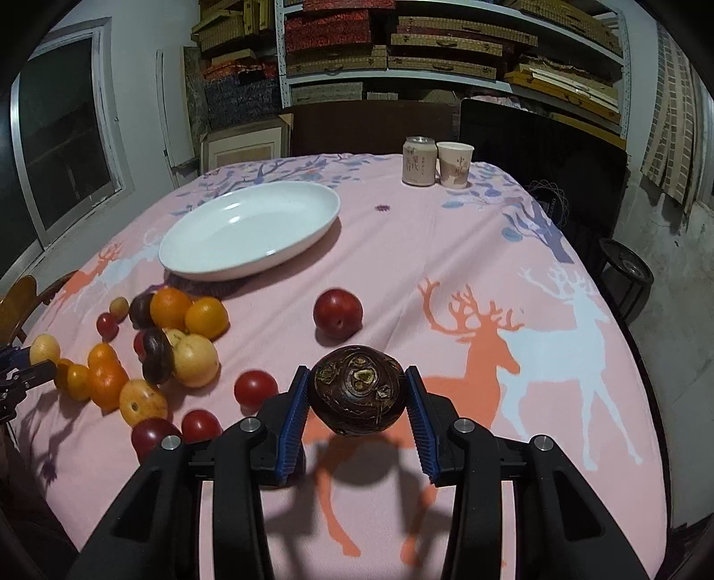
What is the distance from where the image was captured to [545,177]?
3.345ft

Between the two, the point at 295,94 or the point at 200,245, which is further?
the point at 295,94

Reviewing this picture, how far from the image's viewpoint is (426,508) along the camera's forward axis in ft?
0.40

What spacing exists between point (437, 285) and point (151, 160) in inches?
66.51

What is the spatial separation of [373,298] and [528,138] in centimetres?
129.8

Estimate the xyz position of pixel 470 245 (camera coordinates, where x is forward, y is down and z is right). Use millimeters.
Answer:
(289, -66, 126)

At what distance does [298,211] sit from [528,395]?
0.37 m

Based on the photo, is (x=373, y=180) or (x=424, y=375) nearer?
(x=424, y=375)

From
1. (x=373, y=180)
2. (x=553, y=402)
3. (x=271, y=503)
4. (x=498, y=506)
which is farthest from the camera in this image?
(x=373, y=180)

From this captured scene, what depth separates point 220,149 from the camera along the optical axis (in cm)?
130.5

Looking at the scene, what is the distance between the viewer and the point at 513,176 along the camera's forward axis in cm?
107.5

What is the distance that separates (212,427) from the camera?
143 millimetres

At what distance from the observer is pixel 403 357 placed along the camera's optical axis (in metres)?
0.20

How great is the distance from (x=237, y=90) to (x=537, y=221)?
176.8cm

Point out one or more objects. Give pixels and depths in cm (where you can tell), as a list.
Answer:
- drink can (418, 161): 44.3 cm
- empty white oval plate (201, 267)
- dark brown round fruit (359, 386): 10.3 cm
- paper cup (454, 164): 43.9 cm

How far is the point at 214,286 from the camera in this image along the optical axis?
280 mm

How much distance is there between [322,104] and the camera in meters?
1.14

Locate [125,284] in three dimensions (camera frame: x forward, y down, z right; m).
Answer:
(0.291, -0.028, -0.338)
